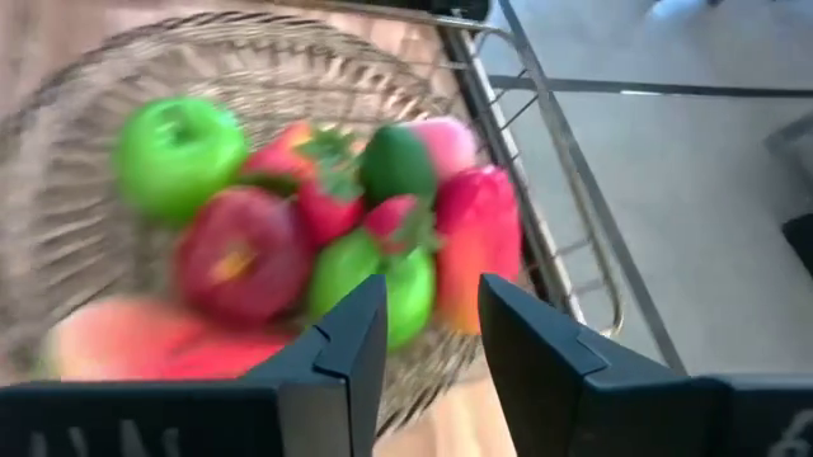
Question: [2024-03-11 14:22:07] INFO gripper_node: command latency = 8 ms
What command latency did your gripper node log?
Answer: 8 ms

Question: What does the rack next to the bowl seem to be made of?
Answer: Metal wire

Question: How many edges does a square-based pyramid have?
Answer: Eight edges

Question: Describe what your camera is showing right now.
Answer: A blurry view past two dark gripper fingers shows a ribbed clear bowl of colourful fruit beside a metal wire rack, with a grey floor beyond.

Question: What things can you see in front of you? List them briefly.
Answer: Fruit, strawberries, a clear bowl, a wire rack

Question: lateral delta fingertips to the red apple near 243,255
Tell me briefly.
Answer: About 9.2 centimeters left, I think.

